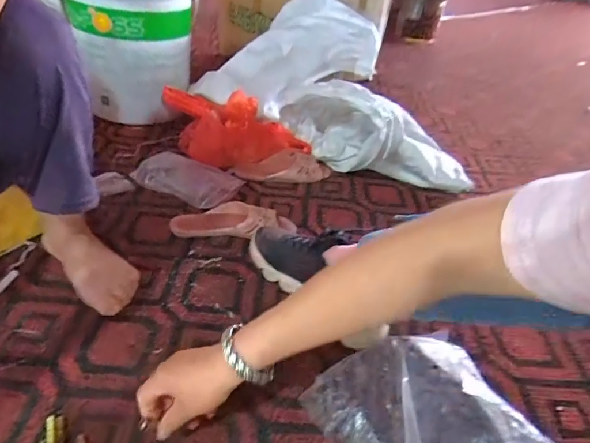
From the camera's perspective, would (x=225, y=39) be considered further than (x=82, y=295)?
Yes

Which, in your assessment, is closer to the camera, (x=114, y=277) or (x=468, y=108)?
(x=114, y=277)

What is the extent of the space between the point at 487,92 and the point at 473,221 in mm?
1402

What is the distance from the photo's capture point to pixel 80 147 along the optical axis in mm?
473

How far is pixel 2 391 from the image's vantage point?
0.463 m

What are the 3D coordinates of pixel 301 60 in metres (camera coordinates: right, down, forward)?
(0.016, -0.435, 1.093)

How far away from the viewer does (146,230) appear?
27.31 inches

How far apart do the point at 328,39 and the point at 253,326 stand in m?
0.927

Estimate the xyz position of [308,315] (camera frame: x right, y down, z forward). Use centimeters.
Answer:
(1.2, 8.0, 34.4)

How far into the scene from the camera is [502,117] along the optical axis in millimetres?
1475

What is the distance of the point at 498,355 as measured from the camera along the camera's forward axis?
581 mm

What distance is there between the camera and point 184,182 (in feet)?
2.576

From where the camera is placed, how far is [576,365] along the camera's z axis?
22.74 inches

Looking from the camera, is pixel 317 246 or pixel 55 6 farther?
pixel 55 6

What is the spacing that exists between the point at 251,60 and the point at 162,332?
715 mm

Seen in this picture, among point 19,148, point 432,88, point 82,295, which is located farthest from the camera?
point 432,88

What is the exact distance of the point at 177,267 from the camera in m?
0.635

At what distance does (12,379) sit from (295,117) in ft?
2.554

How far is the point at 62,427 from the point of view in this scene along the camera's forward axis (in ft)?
1.423

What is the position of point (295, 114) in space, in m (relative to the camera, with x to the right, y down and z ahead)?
(0.002, -0.266, 1.008)

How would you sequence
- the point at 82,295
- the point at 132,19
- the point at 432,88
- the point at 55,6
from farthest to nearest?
the point at 432,88 → the point at 55,6 → the point at 132,19 → the point at 82,295

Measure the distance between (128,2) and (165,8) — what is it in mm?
74

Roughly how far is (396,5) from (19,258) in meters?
1.840
